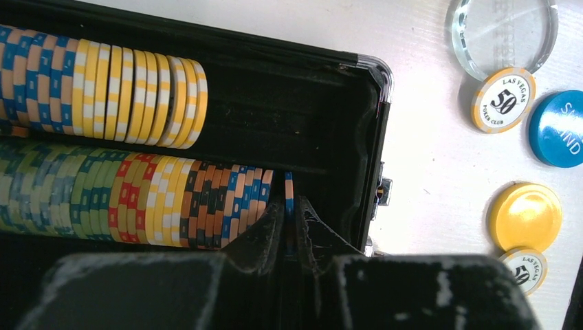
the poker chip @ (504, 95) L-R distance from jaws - Right: 12.8 centimetres
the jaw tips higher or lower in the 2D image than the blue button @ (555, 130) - Lower
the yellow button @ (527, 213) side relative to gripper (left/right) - Right
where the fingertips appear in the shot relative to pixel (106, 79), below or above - Below
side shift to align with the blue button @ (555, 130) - Right: 17.1 centimetres
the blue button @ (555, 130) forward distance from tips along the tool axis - 5.5 centimetres
